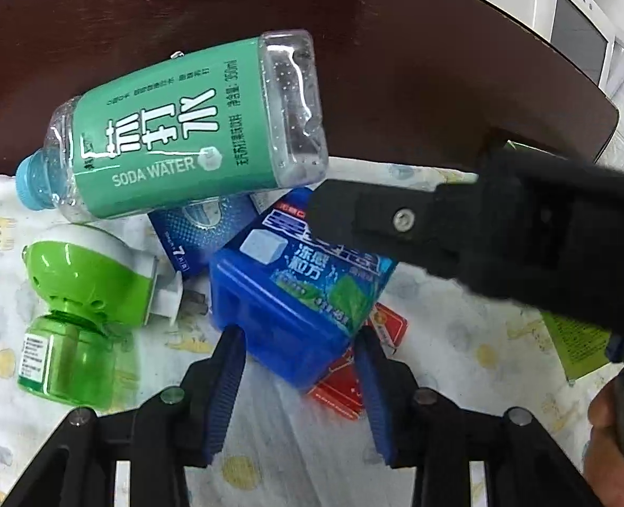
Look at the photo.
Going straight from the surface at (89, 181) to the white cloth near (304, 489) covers 6.1 in.
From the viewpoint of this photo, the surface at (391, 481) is 5.0 in away.
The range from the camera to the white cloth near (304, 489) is 4.7 in.
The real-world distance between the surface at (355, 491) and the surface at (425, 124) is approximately 9.6 in.
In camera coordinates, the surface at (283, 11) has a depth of 5.5 in.
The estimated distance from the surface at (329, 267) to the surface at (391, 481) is 4.5 in.
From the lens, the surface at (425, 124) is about 8.9 in away.
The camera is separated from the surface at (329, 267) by 4.1 in.
